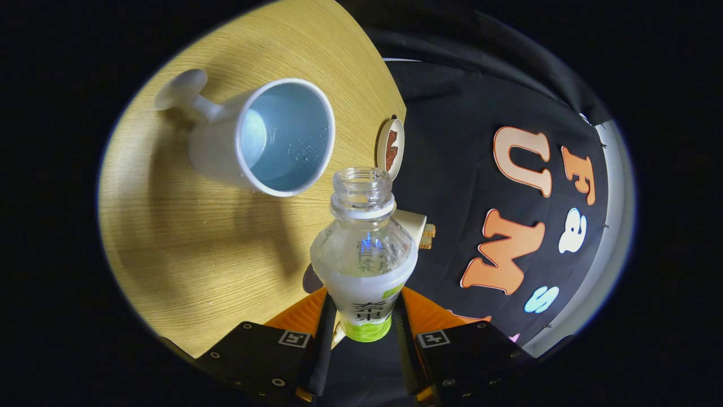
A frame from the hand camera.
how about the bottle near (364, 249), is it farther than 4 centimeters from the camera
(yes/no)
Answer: Yes
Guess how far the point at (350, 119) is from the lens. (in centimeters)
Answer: Roughly 31.2 centimeters from the viewpoint.
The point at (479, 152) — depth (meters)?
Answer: Maybe 0.602 meters.
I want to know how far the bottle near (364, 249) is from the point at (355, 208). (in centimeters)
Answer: The distance is about 2.3 centimeters.
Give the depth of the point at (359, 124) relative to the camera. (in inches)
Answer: Looks like 13.6 inches.
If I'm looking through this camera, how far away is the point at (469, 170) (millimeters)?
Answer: 621 millimeters, roughly.
